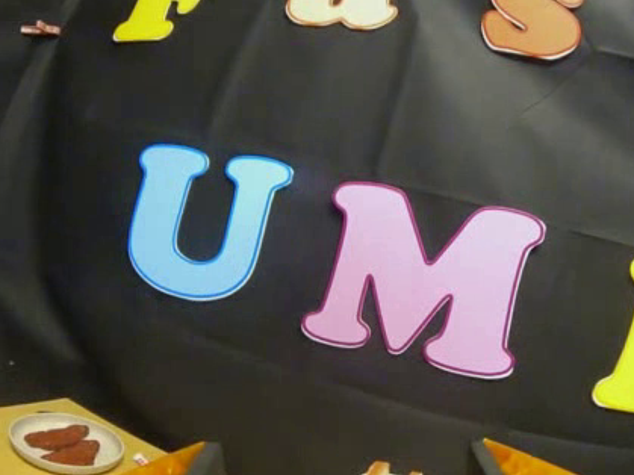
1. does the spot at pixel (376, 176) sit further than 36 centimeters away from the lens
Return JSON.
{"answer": true}
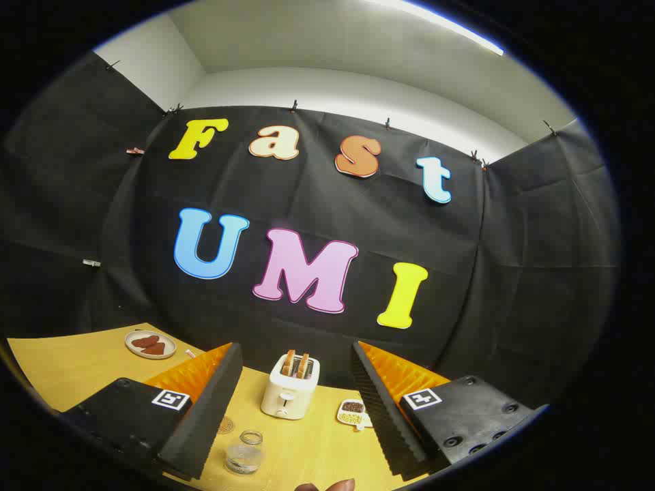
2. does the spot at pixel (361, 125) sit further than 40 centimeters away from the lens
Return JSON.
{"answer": true}
